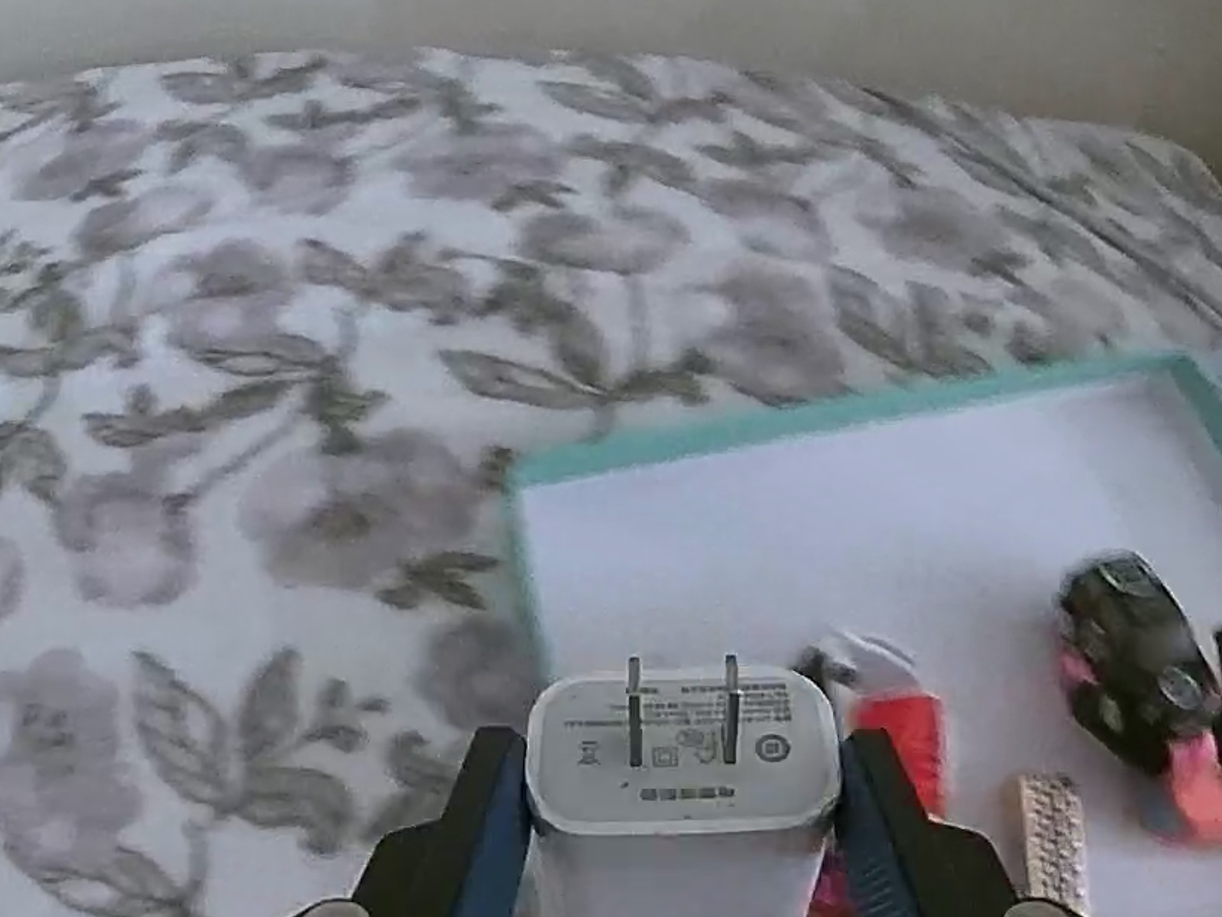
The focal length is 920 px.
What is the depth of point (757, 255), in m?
0.37
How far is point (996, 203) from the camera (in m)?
0.43
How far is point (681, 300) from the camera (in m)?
0.34
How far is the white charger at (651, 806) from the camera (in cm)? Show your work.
True size ≈ 3.6 cm
Edges: (532, 810), (836, 800)
Size in the image = √((836 - 532)² + (810 - 800)²) = 304 px
Distance from the camera = focal length · true size / size in the image = 920 · 3.6 / 304 = 10.9 cm
